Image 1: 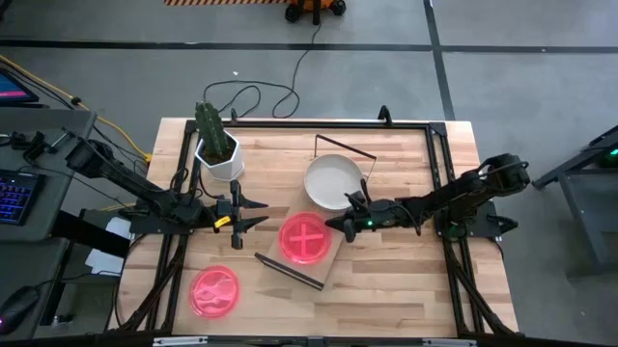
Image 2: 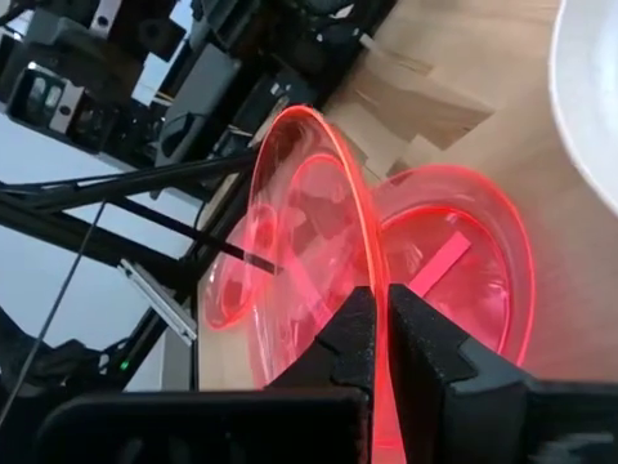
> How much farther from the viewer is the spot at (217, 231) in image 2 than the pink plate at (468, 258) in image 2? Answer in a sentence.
It's 422 mm farther away.
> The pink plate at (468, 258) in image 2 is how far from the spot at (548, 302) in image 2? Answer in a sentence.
I get 42 mm.
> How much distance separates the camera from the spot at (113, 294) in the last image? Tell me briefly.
Depth: 2823 mm.
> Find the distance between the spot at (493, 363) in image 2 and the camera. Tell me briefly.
Looks like 64 mm.
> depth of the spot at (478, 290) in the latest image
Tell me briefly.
177 mm from the camera.
